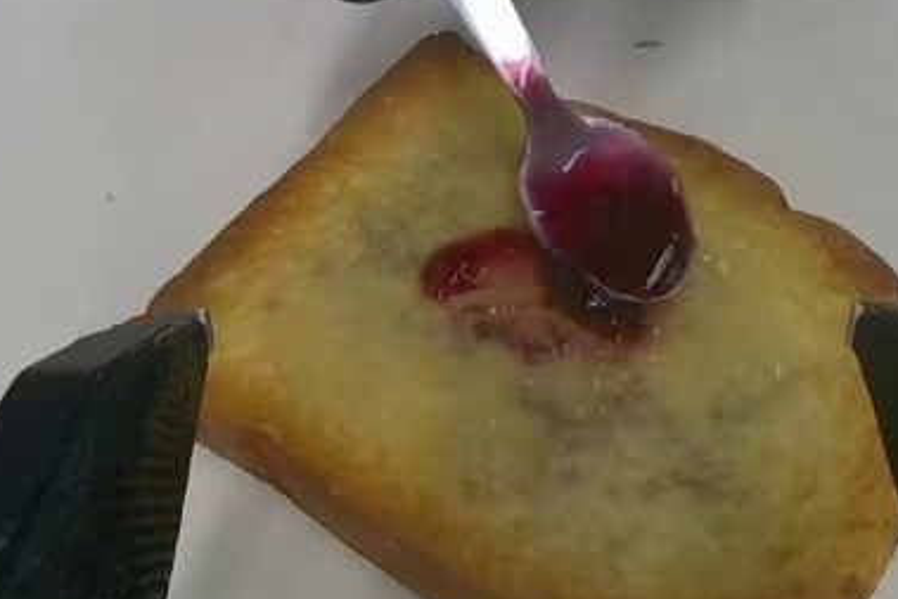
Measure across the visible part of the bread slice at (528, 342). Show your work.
Physical size ≈ 13.7 cm
Opposite edges: (285, 175), (875, 580)
Size in the image = √((875 − 285)² + (580 − 175)²) = 716 px
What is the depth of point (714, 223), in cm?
18.3
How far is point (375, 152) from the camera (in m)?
0.203
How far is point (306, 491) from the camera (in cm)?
17.2
